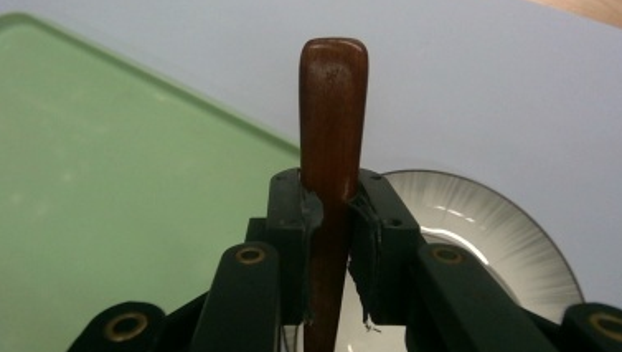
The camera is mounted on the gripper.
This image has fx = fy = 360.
What is the range offset of the point at 192,118 behind the point at 93,290 in m? Answer: 0.05 m
Work out which of the point at 492,35 and the point at 256,286 is closer to the camera. Answer: the point at 256,286
Can you tell me which is farther away, the point at 185,179 or the point at 596,10? Answer: the point at 596,10
Tell me the distance between the camera and the point at 459,258. (in m) Answer: 0.07 m
